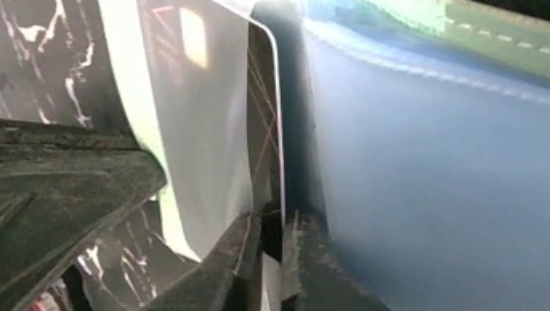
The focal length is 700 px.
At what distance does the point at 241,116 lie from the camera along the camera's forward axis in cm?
14.9

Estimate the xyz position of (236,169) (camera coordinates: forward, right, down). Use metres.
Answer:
(0.162, -0.009, 0.003)

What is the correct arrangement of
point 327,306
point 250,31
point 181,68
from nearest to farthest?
1. point 327,306
2. point 250,31
3. point 181,68

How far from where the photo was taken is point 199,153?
0.174 meters

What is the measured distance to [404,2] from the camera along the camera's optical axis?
104 millimetres

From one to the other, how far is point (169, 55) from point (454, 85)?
0.082m

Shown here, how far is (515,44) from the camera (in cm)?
9.2

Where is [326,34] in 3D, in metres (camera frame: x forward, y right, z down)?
(0.114, 0.009, -0.020)

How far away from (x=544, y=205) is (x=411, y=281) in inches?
1.35

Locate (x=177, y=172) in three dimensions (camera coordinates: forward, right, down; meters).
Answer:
(0.190, -0.026, 0.004)

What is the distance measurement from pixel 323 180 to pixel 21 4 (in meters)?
0.138

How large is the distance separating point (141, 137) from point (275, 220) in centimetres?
6.6

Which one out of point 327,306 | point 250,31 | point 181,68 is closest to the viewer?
point 327,306

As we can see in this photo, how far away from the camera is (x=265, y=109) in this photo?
13.4 centimetres

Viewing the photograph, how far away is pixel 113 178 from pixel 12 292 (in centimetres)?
4.0

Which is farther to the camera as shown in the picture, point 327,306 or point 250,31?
point 250,31

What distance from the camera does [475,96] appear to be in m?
0.096

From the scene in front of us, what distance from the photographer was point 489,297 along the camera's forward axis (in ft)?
0.365

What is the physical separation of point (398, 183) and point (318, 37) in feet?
0.091

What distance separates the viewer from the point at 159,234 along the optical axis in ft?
0.761

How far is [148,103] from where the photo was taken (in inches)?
7.20
